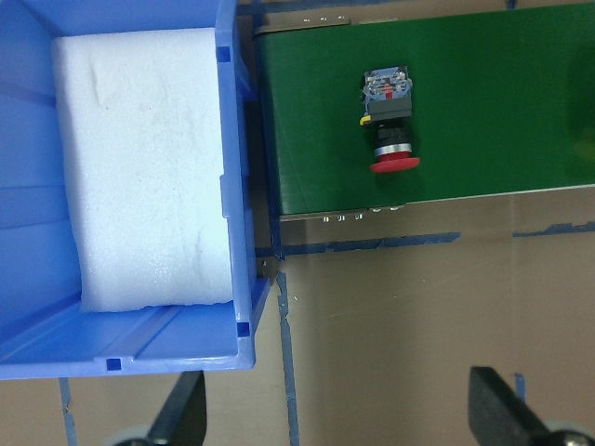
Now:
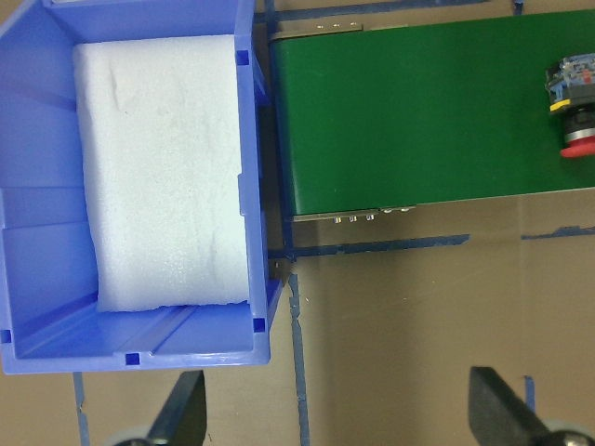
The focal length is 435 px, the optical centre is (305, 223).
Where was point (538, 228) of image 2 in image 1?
[530, 225]
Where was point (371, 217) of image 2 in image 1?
[359, 216]
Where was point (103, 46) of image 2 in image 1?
[82, 40]
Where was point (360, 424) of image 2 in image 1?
[349, 422]
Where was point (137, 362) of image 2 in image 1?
[118, 368]
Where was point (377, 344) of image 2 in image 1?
[367, 343]
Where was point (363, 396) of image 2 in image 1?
[353, 395]
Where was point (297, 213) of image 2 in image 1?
[283, 212]
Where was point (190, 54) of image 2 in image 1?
[172, 47]
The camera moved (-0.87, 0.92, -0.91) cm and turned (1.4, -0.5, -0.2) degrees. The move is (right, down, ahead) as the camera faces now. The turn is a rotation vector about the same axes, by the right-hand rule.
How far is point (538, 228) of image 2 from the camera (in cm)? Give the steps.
Match in image 1: (530, 225)
Lens distortion: small
With the camera's turn undone = (530, 225) rotated by (-1.4, 0.5, 0.2) degrees = (535, 236)
Parallax in y = 236 - 228 = 8 px, too small to triangulate
Depth ≈ 44.4 cm
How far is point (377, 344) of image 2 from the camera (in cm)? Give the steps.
Match in image 1: (367, 343)
Lens distortion: small
With the camera's turn undone = (367, 343) rotated by (-1.4, 0.5, 0.2) degrees = (371, 355)
Parallax in y = 355 - 344 = 11 px
Pixels from centre = 355 - 223 = 132 px
Depth = (focal length · move down - pixels from centre · move ahead) / parallax = (435 · 0.92 - 132 · (-0.91)) / 11 = (400.2 - (-120.12)) / 11 = 520.32 / 11 = 47.3 cm
